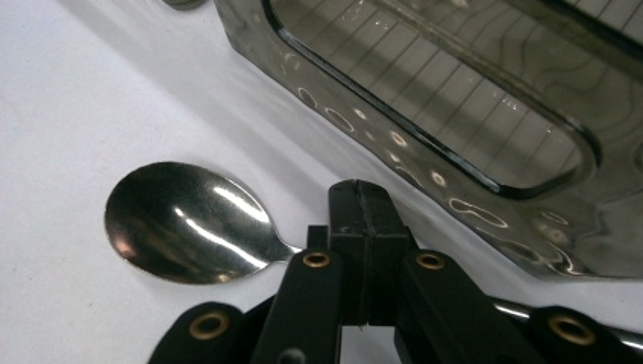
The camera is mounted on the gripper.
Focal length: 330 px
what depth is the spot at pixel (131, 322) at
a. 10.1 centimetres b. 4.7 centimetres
a. 10.1 centimetres
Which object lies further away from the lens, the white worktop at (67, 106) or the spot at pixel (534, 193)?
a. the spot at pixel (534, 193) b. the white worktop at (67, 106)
b. the white worktop at (67, 106)
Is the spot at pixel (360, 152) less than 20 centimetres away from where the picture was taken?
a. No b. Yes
b. Yes
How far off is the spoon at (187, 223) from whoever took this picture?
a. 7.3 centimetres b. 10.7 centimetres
b. 10.7 centimetres
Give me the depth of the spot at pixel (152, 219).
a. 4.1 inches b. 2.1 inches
a. 4.1 inches
